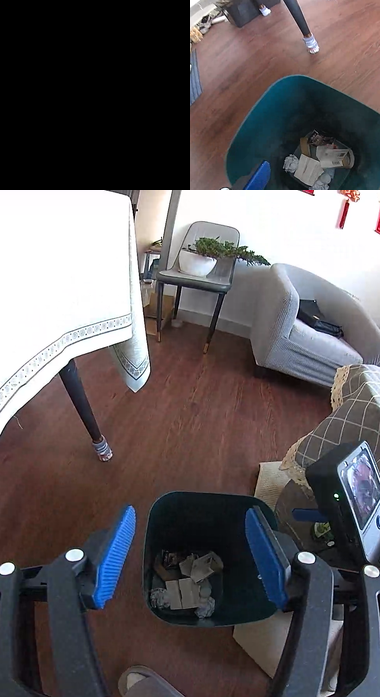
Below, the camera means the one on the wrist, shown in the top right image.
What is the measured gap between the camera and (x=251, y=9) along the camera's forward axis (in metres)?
0.88

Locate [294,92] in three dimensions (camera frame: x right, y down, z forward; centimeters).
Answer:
(1.8, -0.6, 28.8)

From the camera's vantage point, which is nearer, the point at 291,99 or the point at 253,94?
the point at 291,99

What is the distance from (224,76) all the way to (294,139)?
1.751 feet

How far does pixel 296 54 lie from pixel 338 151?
1.495 ft

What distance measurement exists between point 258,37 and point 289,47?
234mm

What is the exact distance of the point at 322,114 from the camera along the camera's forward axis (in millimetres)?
348

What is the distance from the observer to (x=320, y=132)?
45.2 cm

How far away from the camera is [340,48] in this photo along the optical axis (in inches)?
24.31

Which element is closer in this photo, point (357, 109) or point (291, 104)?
point (357, 109)

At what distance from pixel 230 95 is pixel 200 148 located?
28.8 centimetres

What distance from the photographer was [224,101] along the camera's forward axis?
2.215ft

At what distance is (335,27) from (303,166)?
0.66 meters

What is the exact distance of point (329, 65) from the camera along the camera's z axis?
59.0 cm

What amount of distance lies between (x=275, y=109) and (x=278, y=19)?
2.447 feet

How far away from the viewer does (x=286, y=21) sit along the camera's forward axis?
0.82m

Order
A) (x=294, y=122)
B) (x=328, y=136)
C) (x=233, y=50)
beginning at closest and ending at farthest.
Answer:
(x=294, y=122) → (x=328, y=136) → (x=233, y=50)

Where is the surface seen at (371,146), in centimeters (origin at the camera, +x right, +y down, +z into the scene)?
(16.9, 10.0, 25.2)

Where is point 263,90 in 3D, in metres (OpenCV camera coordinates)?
(-0.090, -0.020, 0.627)

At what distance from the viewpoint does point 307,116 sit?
39.1cm

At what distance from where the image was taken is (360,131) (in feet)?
0.90

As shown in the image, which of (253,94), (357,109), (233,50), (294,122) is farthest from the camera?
(233,50)

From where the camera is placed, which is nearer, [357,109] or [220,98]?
[357,109]
